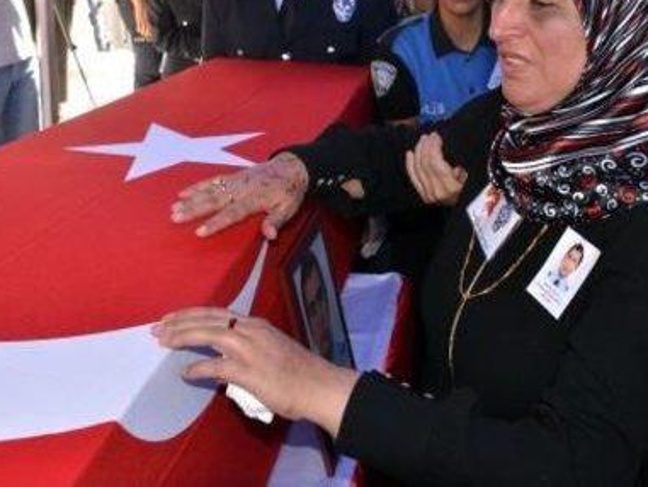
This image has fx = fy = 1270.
Q1. Are the camera and the surface at <375, 251> separated by more than 3 meters?
A1. no

Q2. Between the framed photograph on coffin at <318, 312> and the surface at <82, 361>, what's the distance?
A2. 0.44 meters

Q3. What's the z-distance of the framed photograph on coffin from the camera?
A3. 1.59 meters

Q4. Give me the range from the camera to the surface at <531, 360>.
A4. 1.35 meters

Q5. How far is the surface at <82, 361> from me, looking through this camera?
A5. 1.20 meters

